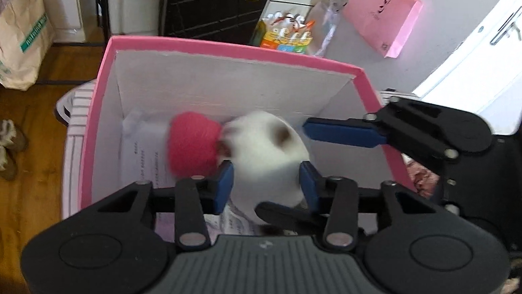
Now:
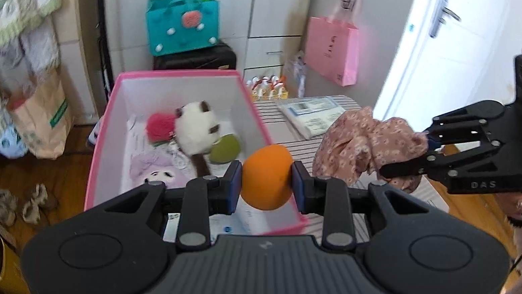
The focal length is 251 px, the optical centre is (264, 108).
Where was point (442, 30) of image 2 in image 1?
[502, 42]
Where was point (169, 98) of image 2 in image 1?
[219, 93]
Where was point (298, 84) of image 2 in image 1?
[326, 33]
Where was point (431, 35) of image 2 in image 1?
[492, 42]
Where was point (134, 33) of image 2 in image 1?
out of view
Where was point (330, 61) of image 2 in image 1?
[377, 24]
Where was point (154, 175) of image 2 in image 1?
hidden
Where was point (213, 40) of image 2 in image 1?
out of view
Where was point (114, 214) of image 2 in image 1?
on the gripper
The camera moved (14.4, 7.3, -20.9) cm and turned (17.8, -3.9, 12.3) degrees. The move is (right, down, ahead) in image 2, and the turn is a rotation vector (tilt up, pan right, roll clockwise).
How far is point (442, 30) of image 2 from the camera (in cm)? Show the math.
Same point in image 1: (502, 42)
Lens distortion: too large to triangulate
Depth ~ 85.0 cm
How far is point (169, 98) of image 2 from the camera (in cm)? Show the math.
Same point in image 1: (219, 93)
Lens distortion: small
With the camera's turn undone = (219, 93) rotated by (-17.8, 3.9, -12.3) degrees = (242, 180)
Parallax in y = 180 - 98 = 82 px
Pixels from centre = 180 - 108 = 72 px
Depth = (focal length * move down - pixels from centre * move ahead) / parallax = (251 * 7.3 - 72 * (-20.9)) / 82 = (1832.3 - (-1504.8)) / 82 = 3337.1 / 82 = 40.7 cm
